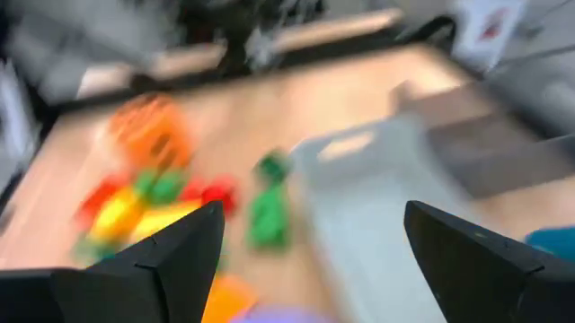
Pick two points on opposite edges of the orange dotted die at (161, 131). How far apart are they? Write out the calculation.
True size ≈ 7.9 cm
Edges: (123, 149), (183, 122)
Size in the image = √((183 - 123)² + (149 - 122)²) = 66 px
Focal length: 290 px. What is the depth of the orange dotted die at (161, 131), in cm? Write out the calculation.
Distance from the camera = focal length · true size / size in the image = 290 · 7.9 / 66 = 34.7 cm
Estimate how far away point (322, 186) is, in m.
0.33
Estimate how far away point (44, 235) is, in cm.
35.1
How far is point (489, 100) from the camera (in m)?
0.39
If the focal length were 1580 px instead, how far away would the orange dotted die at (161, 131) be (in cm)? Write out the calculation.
Distance from the camera = focal length · true size / size in the image = 1580 · 7.9 / 66 = 189.1 cm
